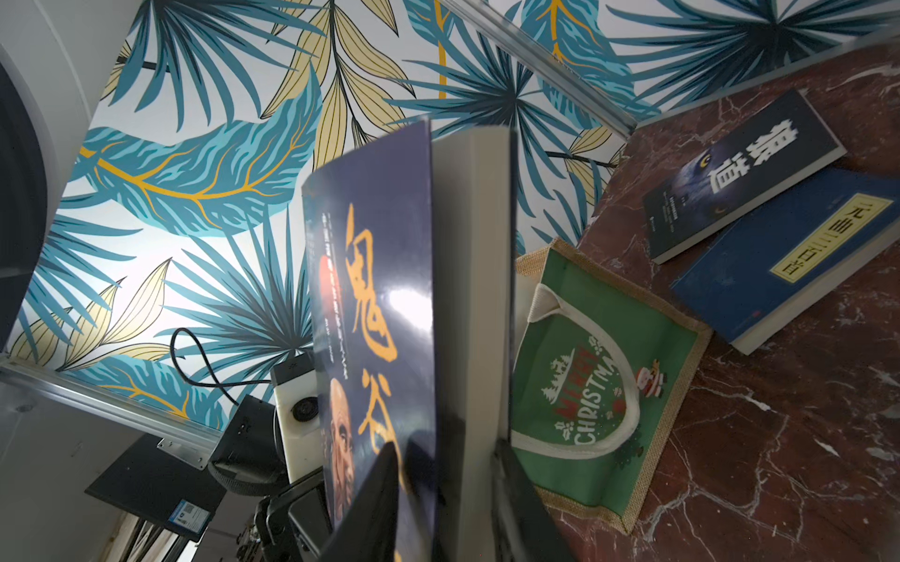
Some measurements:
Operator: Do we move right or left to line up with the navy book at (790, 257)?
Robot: right
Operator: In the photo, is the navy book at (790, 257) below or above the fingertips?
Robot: above
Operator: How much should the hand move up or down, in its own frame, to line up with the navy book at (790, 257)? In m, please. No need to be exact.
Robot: down: 0.04
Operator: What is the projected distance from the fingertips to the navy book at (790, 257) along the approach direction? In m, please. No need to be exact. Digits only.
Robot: 0.25
